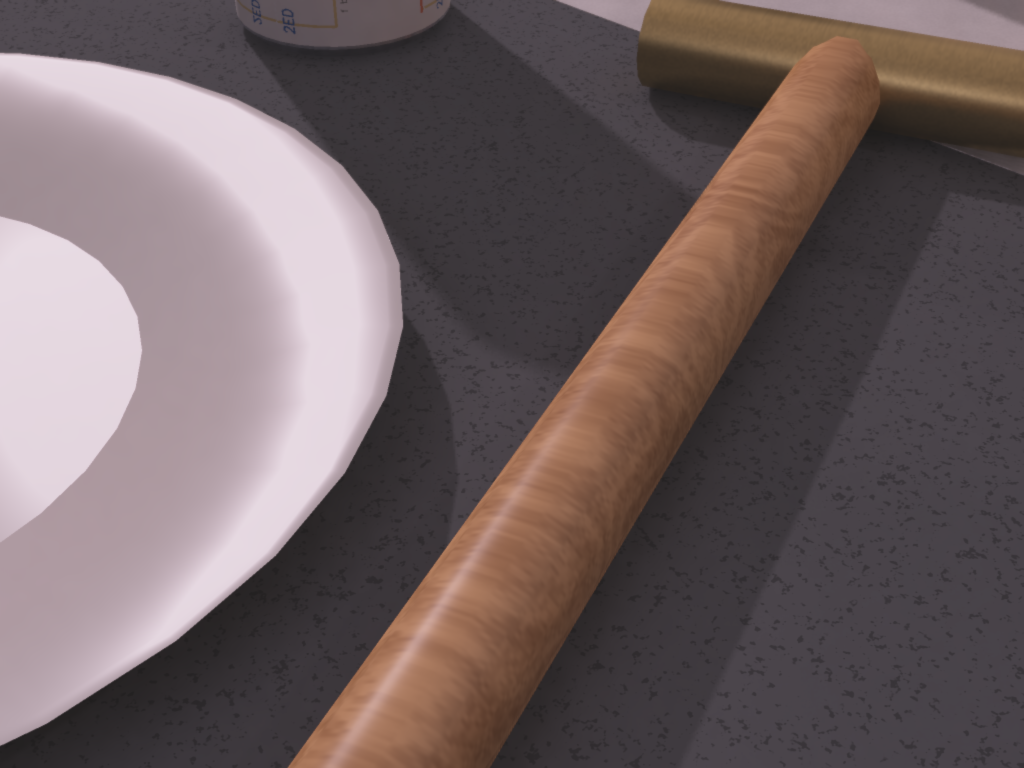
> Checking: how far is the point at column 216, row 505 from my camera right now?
0.273 m
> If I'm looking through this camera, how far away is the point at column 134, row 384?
0.320 m
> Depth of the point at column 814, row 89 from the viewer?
0.377 m
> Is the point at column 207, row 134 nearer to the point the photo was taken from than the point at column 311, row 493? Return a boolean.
false
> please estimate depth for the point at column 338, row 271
0.331 m
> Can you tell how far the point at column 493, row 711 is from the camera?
0.229 m
